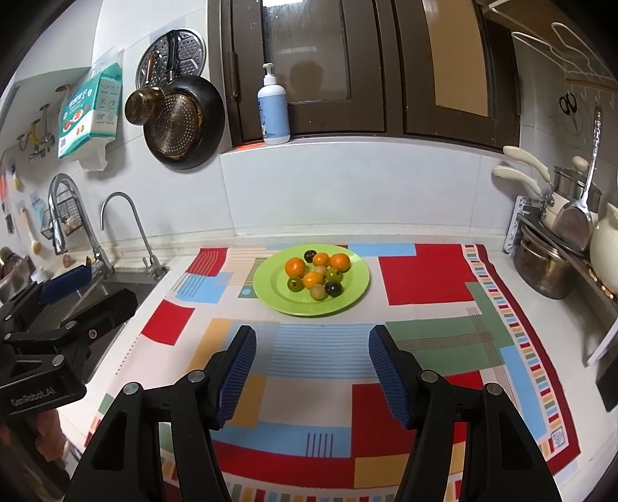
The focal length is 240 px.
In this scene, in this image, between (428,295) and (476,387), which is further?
(428,295)

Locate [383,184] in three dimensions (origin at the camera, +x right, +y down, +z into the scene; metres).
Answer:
(0.151, -0.172, 0.470)

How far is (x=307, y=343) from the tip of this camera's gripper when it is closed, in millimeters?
224

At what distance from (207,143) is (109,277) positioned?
0.56 meters

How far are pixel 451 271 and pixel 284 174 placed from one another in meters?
0.41

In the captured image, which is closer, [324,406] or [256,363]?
[324,406]

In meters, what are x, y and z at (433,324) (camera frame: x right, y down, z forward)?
(0.196, 0.096, 0.343)

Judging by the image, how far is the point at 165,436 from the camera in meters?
0.20

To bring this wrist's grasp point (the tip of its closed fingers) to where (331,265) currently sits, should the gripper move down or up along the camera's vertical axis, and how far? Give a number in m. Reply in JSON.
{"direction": "up", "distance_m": 0.037}

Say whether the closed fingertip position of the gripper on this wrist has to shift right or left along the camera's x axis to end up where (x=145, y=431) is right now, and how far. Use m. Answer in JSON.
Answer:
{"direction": "left", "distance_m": 0.053}

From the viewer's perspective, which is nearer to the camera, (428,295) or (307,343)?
(307,343)

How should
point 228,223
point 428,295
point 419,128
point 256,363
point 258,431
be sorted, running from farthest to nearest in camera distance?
1. point 228,223
2. point 419,128
3. point 428,295
4. point 256,363
5. point 258,431

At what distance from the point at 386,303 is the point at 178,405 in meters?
0.38

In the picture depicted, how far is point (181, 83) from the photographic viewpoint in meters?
0.33

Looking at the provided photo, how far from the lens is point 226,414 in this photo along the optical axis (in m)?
0.07

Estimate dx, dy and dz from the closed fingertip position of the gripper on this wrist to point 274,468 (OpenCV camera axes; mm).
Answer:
(-42, 185, 57)

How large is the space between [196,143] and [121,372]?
462 mm

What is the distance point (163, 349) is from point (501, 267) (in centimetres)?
73.3

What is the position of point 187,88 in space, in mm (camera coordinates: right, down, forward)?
(-252, -359, 331)

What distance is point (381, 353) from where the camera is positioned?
9.7 centimetres

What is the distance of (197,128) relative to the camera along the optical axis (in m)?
0.38

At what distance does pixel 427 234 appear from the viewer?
0.51 meters

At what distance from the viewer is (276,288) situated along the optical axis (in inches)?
17.51

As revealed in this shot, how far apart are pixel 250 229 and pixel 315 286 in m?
0.26

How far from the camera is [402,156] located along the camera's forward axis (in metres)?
0.43

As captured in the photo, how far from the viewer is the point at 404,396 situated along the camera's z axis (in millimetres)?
67

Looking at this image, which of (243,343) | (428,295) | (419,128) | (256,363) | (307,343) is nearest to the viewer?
(243,343)
